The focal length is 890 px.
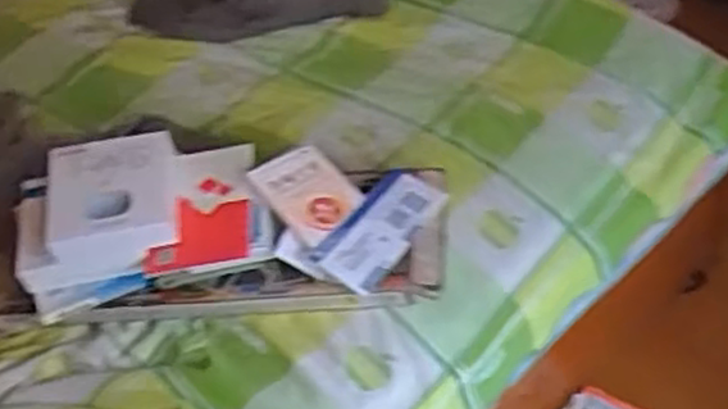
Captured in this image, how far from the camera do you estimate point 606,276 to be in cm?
132.3

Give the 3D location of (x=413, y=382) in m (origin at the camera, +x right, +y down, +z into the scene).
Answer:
(0.068, 0.241, 1.186)

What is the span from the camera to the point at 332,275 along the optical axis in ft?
4.043

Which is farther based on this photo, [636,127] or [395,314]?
[636,127]

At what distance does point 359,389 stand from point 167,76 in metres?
0.697

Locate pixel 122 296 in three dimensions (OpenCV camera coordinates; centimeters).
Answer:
(-33.0, 13.0, 127.5)

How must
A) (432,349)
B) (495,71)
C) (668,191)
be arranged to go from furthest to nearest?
(495,71), (668,191), (432,349)

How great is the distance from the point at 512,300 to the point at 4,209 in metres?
0.792

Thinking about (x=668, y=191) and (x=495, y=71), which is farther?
(x=495, y=71)

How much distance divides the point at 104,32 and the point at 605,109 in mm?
928

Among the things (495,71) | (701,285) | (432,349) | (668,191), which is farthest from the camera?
(701,285)

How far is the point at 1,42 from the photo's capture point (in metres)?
1.706

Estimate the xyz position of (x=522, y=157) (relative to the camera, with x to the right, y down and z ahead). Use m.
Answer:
(0.254, -0.075, 1.400)

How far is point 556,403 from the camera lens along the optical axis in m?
1.557

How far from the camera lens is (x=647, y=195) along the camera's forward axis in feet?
4.489

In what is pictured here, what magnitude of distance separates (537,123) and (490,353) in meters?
0.419

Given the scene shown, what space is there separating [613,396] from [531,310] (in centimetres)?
41.4

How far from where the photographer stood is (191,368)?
4.006 ft

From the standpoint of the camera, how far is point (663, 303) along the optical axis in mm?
1677

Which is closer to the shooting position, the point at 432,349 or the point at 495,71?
the point at 432,349

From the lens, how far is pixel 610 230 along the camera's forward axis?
1343 mm

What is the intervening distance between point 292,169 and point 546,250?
388 mm

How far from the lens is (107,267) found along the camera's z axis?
4.076 feet
